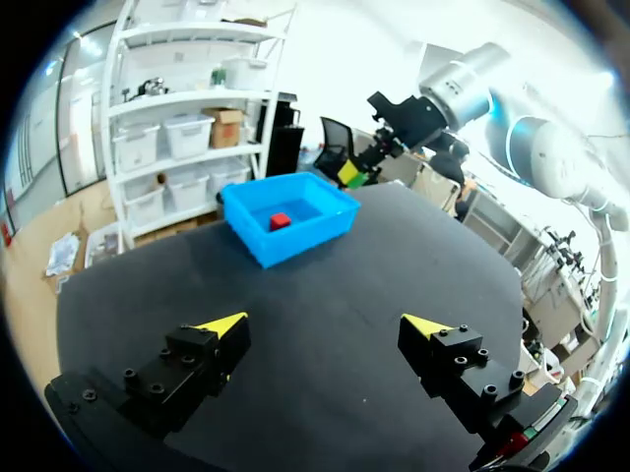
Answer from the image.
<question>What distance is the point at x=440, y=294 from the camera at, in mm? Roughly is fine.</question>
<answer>373</answer>
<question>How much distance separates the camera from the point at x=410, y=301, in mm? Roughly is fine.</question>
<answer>342</answer>
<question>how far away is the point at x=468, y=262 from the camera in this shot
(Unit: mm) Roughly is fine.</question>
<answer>505</answer>
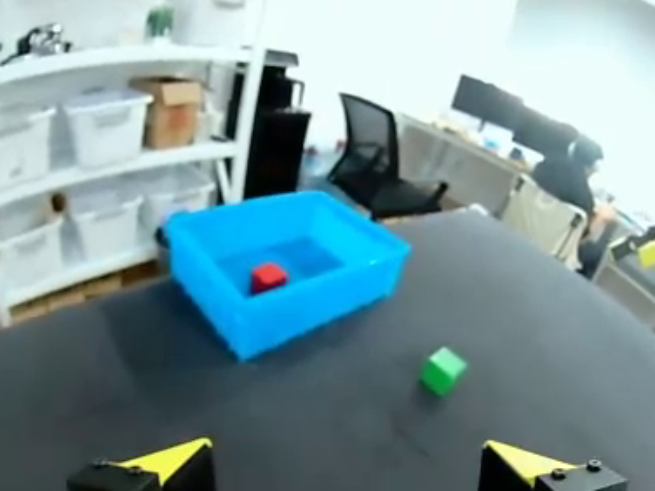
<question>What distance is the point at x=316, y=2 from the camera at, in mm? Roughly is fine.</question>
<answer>1927</answer>
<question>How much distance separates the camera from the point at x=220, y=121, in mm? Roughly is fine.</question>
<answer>1572</answer>
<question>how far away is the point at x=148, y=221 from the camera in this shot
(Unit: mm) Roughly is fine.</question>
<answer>1408</answer>
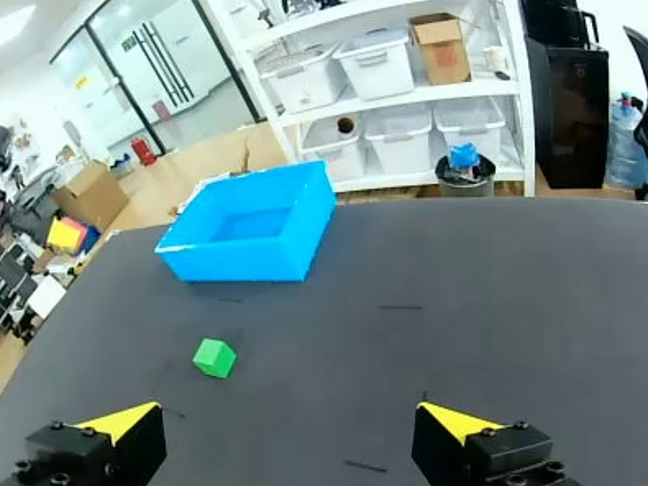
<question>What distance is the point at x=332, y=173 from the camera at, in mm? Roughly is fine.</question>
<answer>1717</answer>
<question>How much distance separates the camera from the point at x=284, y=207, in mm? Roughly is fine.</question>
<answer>549</answer>
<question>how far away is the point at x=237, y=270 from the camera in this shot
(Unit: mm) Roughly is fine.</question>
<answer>438</answer>
